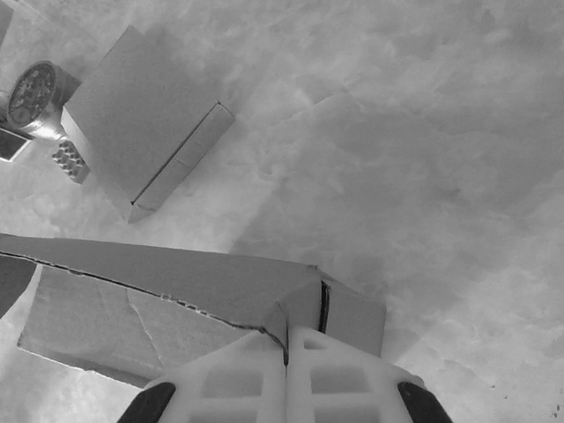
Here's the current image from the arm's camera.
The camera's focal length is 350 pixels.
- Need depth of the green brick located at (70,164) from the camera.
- 41.9 cm
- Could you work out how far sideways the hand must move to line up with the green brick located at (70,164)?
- left 25.7 cm
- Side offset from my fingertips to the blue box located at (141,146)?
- left 14.1 cm
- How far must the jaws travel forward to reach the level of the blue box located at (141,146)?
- 27.5 cm
